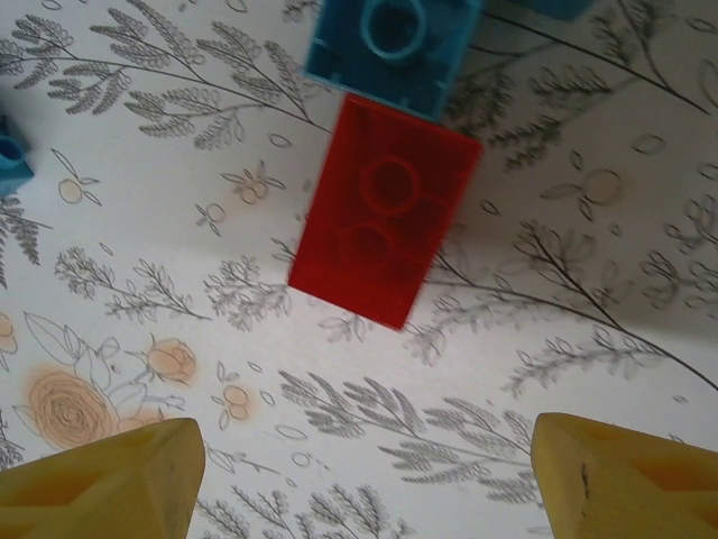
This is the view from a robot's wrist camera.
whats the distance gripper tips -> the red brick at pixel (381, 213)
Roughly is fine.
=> About 0.05 metres.
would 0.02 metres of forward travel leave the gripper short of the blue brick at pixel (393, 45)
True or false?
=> True.
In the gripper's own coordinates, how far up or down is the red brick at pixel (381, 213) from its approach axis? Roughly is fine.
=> Up 0.04 metres.
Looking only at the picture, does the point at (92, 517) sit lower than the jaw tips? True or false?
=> True.
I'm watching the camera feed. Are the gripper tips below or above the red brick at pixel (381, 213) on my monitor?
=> Below.
